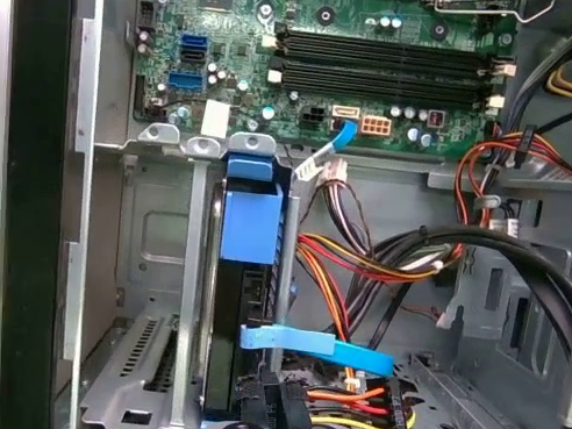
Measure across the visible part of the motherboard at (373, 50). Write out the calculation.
Actual span ≈ 24.6 cm
Edges: (134, 44), (511, 55)
Apparent span = √((511 − 134)² + (55 − 44)²) = 377 px
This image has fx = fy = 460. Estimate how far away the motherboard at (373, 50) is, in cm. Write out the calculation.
Depth = focal length × actual span / apparent span = 460 × 24.6 / 377 = 30.0 cm
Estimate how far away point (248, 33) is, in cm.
30.0
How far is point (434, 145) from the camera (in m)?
0.31
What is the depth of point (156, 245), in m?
0.34
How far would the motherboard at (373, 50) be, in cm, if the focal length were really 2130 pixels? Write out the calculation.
Depth = focal length × actual span / apparent span = 2130 × 24.6 / 377 = 139.0 cm
